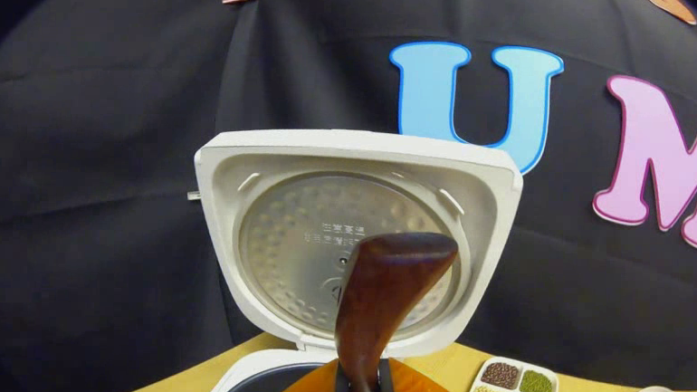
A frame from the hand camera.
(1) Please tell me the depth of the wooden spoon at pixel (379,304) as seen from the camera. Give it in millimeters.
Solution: Looking through the camera, the wooden spoon at pixel (379,304) is about 94 millimeters away.
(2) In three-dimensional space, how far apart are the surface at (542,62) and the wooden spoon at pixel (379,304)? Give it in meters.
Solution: From the surface at (542,62) to the wooden spoon at pixel (379,304) it is 0.576 meters.
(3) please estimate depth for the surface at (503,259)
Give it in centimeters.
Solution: From the viewpoint of this photo, the surface at (503,259) is 49.9 centimeters away.
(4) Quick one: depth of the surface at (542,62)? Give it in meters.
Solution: From where the picture was taken, the surface at (542,62) is about 0.399 meters away.
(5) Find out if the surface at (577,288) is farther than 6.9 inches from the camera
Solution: yes
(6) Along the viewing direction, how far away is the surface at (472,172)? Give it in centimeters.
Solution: The surface at (472,172) appears at a camera distance of 16.3 centimeters.
